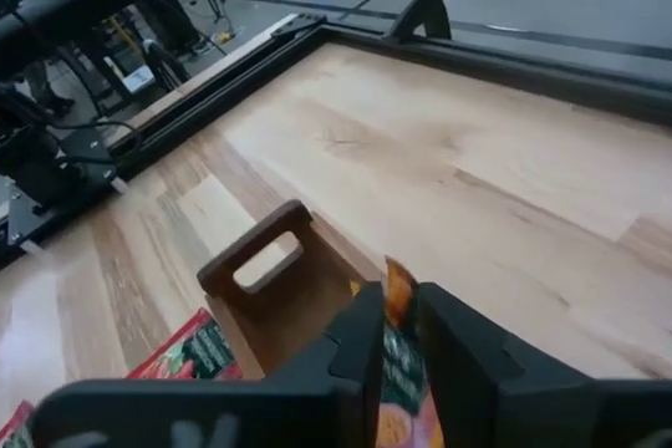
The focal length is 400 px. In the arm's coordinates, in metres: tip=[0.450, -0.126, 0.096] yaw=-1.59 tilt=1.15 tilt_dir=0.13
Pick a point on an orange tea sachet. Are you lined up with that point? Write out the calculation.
Orange tea sachet: pixel (397, 326)
Spot straight below the gripper: (459, 425)
Error right in the picture: about -0.011 m
Error up in the picture: about 0.016 m
Picture right, in the arm's axes = (cos(yaw), sin(yaw)) = (cos(-1.59), sin(-1.59)) = (-0.019, -1.000)
Picture up, in the arm's axes = (-sin(yaw), cos(yaw)) = (1.000, -0.019)
Move = error right * picture right + error up * picture up = -0.011 * (-0.019, -1.000) + 0.016 * (1.000, -0.019) = (0.016, 0.011) m
Goal = tip + move = (0.450, -0.126) + (0.016, 0.011) = (0.466, -0.115) m
Length of the move = sqrt(0.016^2 + 0.011^2) = 0.019 m
Lined up (within 0.02 m)? 0.019 < 0.02, so yes
